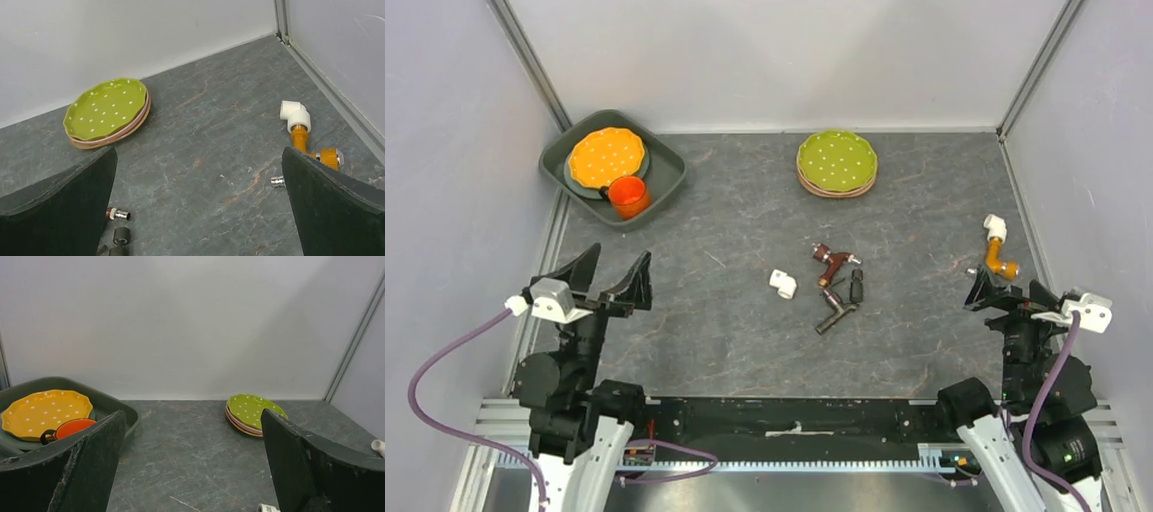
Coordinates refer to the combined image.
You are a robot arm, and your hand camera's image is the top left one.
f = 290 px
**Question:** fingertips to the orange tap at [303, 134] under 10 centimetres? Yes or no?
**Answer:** No.

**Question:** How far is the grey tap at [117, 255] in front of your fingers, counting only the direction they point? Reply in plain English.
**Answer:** The grey tap at [117, 255] is 3 centimetres ahead.

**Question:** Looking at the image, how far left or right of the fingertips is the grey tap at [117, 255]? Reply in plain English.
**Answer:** Estimate: 12 centimetres left.

